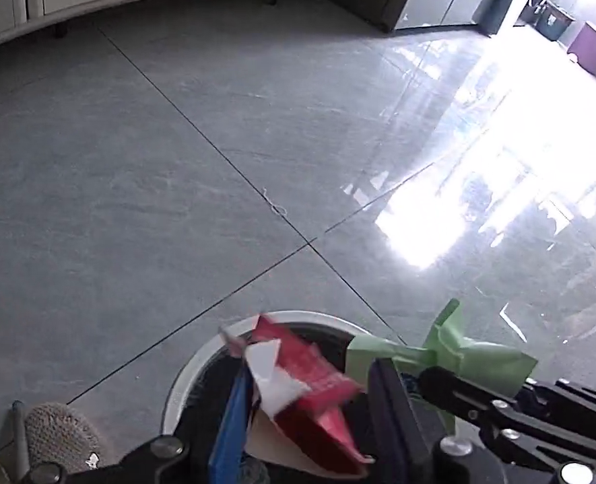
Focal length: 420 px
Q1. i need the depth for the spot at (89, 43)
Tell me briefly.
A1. That's 100.0 cm.

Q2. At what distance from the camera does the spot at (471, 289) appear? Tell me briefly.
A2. It's roughly 83.2 cm from the lens.

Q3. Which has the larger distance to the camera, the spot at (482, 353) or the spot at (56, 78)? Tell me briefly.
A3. It's the spot at (56, 78).

